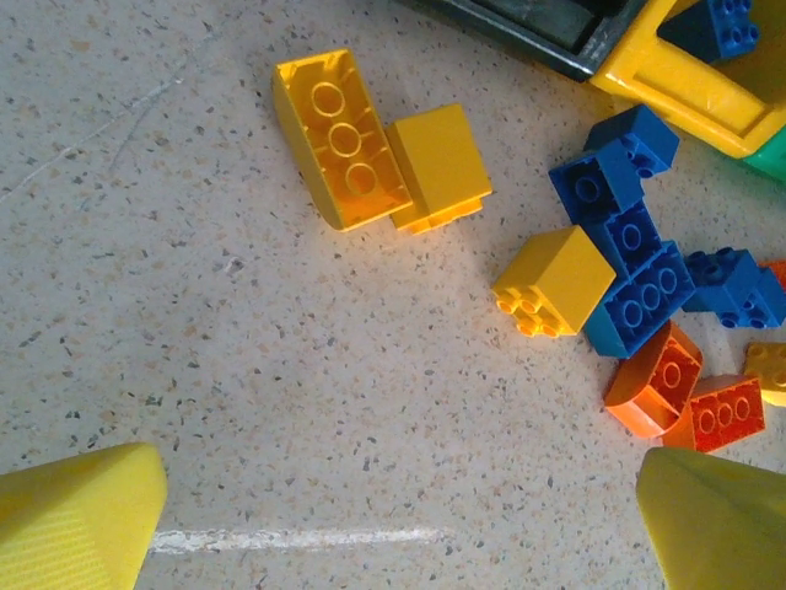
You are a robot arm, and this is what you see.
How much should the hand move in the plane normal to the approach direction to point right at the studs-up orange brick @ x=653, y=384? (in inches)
right by 5.1 in; down by 3.1 in
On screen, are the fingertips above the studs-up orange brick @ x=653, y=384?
no
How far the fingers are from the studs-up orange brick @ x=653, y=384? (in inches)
7.9 in
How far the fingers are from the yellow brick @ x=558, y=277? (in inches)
5.5 in
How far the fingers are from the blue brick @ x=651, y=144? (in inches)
8.6 in
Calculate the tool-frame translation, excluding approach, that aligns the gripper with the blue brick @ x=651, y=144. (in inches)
right by 4.9 in; up by 1.3 in
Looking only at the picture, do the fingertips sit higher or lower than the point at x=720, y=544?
higher
